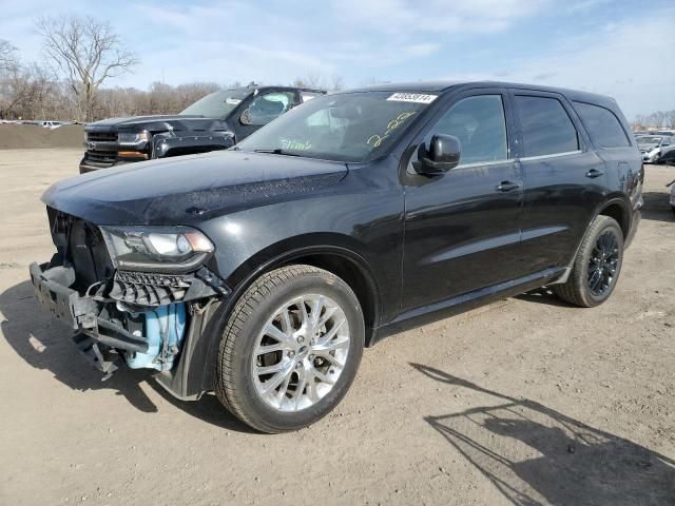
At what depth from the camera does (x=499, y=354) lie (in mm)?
3926

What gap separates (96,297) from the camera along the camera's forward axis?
2.55 metres

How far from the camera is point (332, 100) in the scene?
414 centimetres

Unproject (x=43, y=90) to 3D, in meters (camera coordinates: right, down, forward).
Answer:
(-31.90, -17.69, 59.66)

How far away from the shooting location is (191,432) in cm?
289

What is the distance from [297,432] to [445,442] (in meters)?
0.78

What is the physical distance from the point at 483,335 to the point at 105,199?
2.90 metres

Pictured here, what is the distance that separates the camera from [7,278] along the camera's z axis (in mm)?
5219

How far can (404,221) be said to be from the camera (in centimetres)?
317

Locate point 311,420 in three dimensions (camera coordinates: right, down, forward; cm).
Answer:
(-14, 90, 295)

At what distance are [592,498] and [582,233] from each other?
8.60 ft

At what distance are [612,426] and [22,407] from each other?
327 centimetres

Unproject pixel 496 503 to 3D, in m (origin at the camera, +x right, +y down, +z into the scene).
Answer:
(0.69, 1.09, 2.39)

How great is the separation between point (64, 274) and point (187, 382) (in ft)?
3.29

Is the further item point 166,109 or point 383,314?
point 166,109

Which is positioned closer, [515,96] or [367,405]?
[367,405]

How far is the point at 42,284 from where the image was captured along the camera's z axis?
9.48 feet

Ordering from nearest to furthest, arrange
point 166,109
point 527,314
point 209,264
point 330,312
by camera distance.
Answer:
point 209,264 < point 330,312 < point 527,314 < point 166,109

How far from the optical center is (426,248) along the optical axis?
3.32 metres

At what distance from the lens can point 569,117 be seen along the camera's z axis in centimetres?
453

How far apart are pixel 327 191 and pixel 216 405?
4.55 ft

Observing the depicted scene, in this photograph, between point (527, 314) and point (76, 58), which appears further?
point (76, 58)

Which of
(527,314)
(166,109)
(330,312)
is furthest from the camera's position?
(166,109)
